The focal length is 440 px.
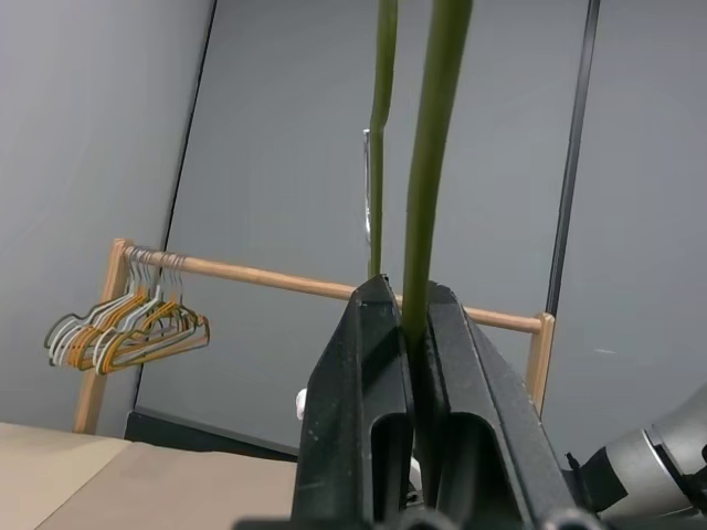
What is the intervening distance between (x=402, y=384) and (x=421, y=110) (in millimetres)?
39

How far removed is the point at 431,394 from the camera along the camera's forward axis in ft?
0.213

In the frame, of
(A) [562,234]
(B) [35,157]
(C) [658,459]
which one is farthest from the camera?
(A) [562,234]

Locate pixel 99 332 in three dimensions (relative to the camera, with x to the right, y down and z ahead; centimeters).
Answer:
(-37.7, 9.9, 63.8)

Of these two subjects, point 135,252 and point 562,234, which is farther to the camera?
point 562,234

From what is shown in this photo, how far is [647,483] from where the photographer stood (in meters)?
0.322

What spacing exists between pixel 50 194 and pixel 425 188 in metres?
1.128

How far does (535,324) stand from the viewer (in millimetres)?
751

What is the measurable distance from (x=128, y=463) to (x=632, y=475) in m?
0.634

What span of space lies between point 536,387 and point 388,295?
2.480 feet

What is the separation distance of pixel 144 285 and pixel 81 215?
0.466 metres

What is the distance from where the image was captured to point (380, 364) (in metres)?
0.066

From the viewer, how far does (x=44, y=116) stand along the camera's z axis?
2.974 ft

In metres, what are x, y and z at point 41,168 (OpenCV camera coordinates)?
(-0.669, -0.210, 0.915)

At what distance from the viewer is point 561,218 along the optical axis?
1.462m

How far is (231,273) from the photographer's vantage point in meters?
0.745

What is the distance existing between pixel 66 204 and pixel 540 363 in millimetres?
1072

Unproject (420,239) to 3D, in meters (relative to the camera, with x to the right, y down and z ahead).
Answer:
(0.011, -0.004, 0.070)

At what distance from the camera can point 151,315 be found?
2.327 ft

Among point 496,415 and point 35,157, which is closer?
point 496,415

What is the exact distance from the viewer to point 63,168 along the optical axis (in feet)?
3.200

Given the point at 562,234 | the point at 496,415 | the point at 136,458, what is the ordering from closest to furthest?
the point at 496,415 < the point at 136,458 < the point at 562,234
